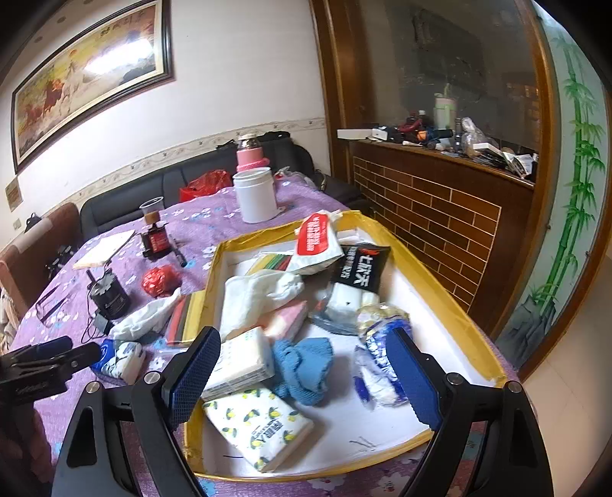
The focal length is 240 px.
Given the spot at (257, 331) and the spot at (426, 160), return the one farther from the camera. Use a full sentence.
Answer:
Of the spot at (257, 331) and the spot at (426, 160), the camera is farther from the spot at (426, 160).
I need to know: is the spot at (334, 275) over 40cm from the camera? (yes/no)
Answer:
No
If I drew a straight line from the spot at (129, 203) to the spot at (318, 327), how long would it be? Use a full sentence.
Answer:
Between the spot at (129, 203) and the spot at (318, 327), the distance is 171.4cm.
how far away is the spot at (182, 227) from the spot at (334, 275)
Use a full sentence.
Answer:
The straight-line distance between the spot at (334, 275) and the spot at (182, 227) is 46.1cm.
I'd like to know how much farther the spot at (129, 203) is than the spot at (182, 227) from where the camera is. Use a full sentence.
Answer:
The spot at (129, 203) is farther from the camera than the spot at (182, 227) by 76.6cm.
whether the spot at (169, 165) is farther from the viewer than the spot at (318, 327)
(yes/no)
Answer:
Yes
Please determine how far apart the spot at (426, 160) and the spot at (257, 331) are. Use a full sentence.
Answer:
A string stretched from the spot at (426, 160) to the spot at (257, 331) would measure 88.8cm.
